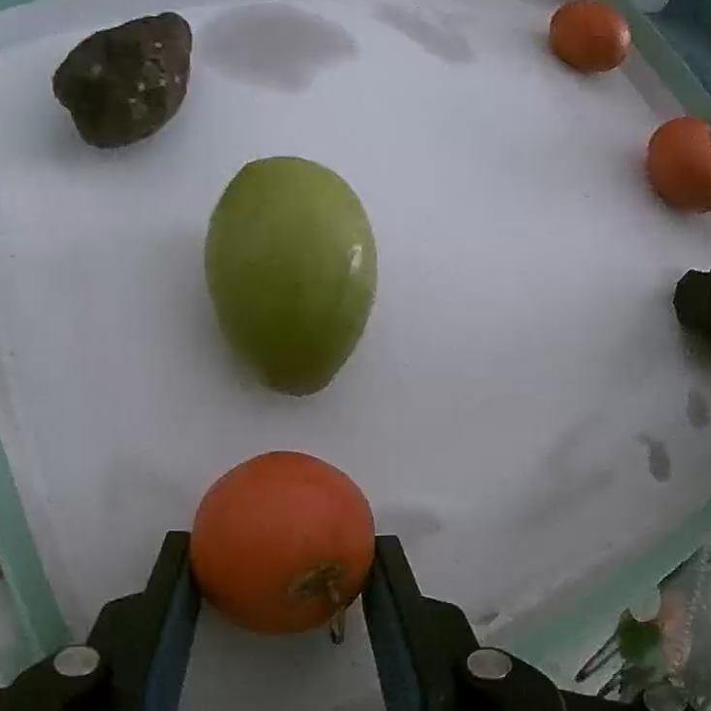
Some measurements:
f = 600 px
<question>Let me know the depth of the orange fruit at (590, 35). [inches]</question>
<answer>7.7 in.</answer>
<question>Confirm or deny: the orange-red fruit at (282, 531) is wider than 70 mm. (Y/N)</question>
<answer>N.</answer>
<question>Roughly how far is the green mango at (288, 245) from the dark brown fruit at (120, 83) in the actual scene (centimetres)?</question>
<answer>6.6 cm.</answer>
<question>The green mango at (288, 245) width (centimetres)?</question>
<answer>3.7 cm.</answer>
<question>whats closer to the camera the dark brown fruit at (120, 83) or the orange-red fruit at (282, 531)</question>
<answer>The orange-red fruit.</answer>
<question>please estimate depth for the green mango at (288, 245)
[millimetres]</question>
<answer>121 mm.</answer>
